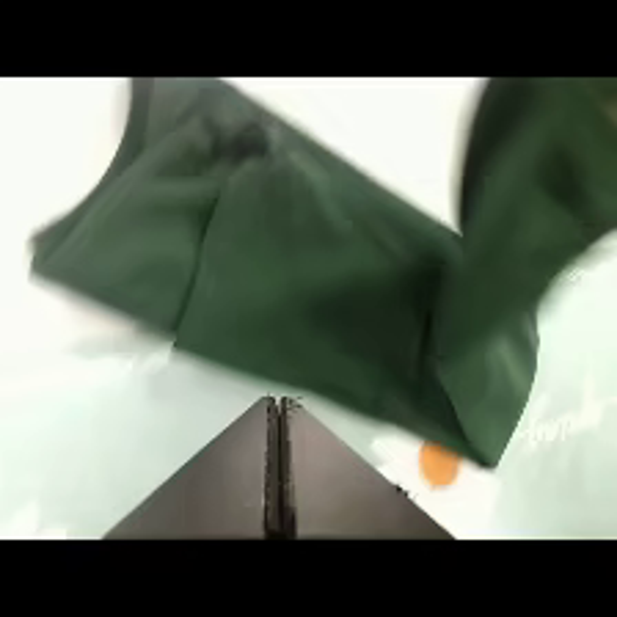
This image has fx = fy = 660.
**Camera-to-point at (477, 486) range, in centimeters? Answer in JSON.**
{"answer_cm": 48.3}

**Checking: how far is the point at (177, 279) from my camera right now, in centimeters? Answer in JSON.**
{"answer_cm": 38.4}

**Please identify which of the point at (163, 334) and the point at (373, 191) is nearest the camera. Answer in JSON.**
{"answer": "point at (163, 334)"}

**Is the point at (285, 389) at less than 50 centimetres from the camera? Answer in JSON.**
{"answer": true}

**How far away does the point at (191, 163) sit from the point where this was shot, in centimeters? Answer in JSON.**
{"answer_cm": 39.1}

